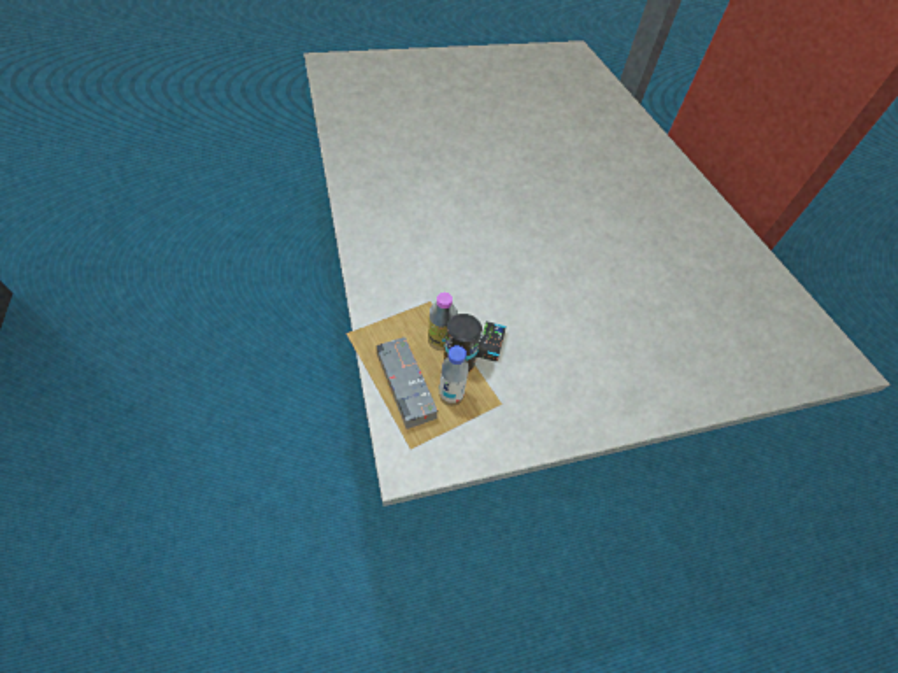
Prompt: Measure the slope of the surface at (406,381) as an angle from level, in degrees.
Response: 0°.

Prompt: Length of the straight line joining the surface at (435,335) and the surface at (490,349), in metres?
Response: 0.116 meters.

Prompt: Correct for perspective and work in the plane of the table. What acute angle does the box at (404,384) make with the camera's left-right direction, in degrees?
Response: 67°.

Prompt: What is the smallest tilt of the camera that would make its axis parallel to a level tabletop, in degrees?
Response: 54°.

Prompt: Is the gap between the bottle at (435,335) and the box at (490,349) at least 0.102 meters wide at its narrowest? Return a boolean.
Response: False

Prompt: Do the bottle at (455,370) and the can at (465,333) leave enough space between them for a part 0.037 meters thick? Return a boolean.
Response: False

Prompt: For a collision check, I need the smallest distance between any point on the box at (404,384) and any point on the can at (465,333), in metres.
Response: 0.058 meters.

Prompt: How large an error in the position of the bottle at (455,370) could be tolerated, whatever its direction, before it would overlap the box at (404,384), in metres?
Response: 0.021 meters.

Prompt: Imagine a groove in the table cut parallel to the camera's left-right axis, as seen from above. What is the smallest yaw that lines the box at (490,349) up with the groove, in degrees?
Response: 75°.

